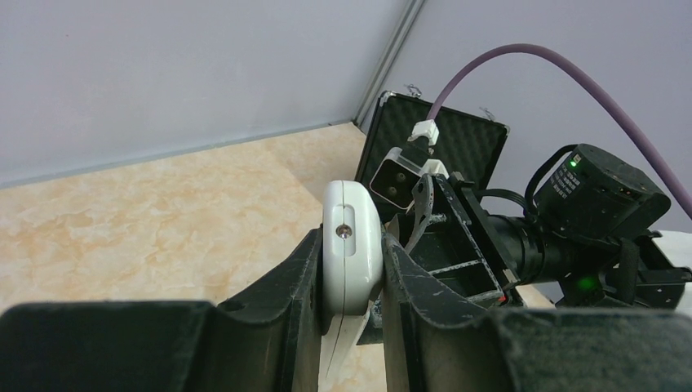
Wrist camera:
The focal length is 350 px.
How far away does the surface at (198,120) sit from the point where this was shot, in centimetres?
61.7 cm.
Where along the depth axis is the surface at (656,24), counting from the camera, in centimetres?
56.4 cm.
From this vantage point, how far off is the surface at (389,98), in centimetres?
57.4 cm.
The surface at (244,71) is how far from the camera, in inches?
24.2 in.
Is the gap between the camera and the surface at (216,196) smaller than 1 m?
Yes.
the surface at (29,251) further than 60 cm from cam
No.
